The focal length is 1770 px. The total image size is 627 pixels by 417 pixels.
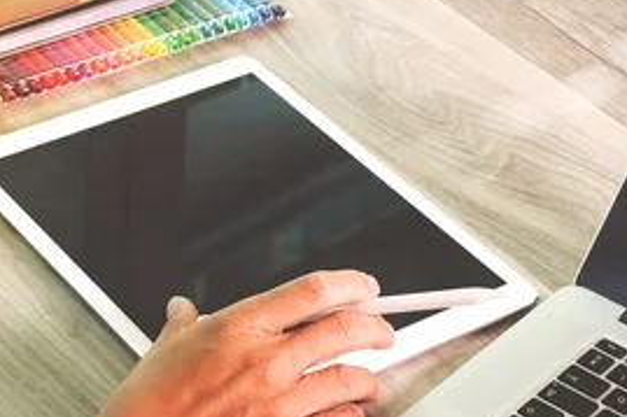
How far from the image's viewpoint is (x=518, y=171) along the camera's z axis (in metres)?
1.35

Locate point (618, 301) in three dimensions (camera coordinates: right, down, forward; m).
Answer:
(0.20, 0.06, 1.18)

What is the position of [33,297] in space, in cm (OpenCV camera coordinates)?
(-19, 6, 122)

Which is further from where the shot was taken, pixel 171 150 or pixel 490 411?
pixel 171 150

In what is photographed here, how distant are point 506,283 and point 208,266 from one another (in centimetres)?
21

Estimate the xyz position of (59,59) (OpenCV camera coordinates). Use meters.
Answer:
(-0.20, -0.12, 1.43)

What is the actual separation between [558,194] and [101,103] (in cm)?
37

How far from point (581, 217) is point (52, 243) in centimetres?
38

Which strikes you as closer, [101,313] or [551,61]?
[101,313]

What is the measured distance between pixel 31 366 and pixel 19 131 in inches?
10.3

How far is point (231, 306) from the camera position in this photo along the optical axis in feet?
3.74

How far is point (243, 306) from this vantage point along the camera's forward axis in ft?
3.68

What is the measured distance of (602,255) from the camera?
121 cm

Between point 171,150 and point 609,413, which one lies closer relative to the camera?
point 609,413

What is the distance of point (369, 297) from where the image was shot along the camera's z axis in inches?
45.4

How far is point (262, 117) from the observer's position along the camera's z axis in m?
1.39

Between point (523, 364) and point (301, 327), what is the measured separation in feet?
0.47

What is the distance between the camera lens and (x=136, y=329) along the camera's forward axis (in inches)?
46.6

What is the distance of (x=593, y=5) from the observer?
1533 millimetres

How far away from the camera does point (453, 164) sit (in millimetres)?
1350

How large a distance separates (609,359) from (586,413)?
0.05m
